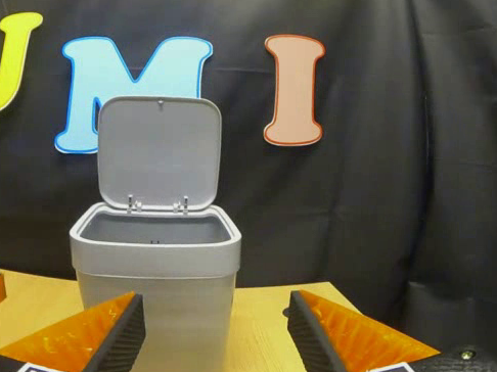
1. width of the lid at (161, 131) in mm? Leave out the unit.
191
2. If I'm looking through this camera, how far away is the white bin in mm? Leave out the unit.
499
